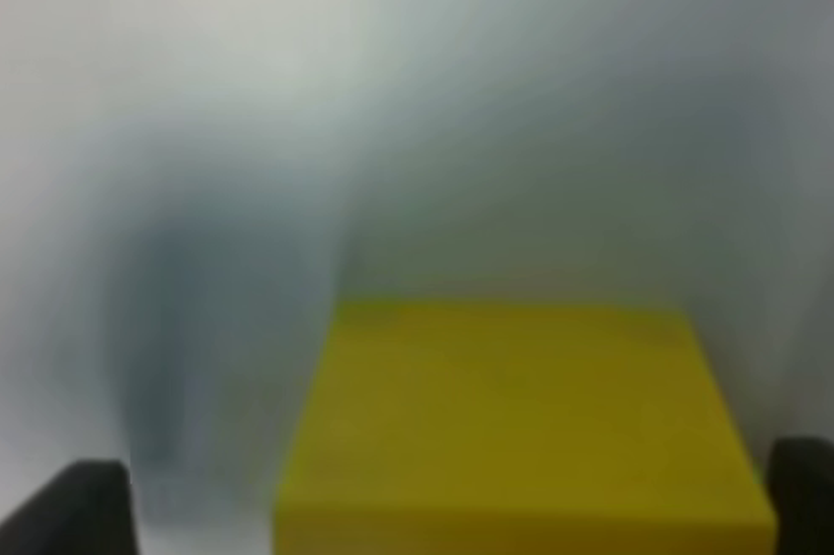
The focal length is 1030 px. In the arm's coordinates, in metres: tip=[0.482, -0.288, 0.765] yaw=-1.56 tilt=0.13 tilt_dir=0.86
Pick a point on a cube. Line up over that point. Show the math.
Cube: at (511, 476)
Where the gripper would land: (425, 498)
Offset right in the image ≈ 0.008 m
Offset up in the image ≈ 0.015 m
Image right, in the arm's axes = (cos(yaw), sin(yaw)) = (cos(-1.56), sin(-1.56)) = (0.011, -1.000)
Image up, in the arm's axes = (-sin(yaw), cos(yaw)) = (1.000, 0.011)
Move = offset right × image right + offset up × image up = 0.008 × (0.011, -1.000) + 0.015 × (1.000, 0.011) = (0.015, -0.008) m
New position = tip + move = (0.482, -0.288) + (0.015, -0.008) = (0.497, -0.296) m
Distance to move = √(0.015² + (-0.008)²) = 0.017 m
Lined up already (within 0.02 m)? 0.017 < 0.02, so yes
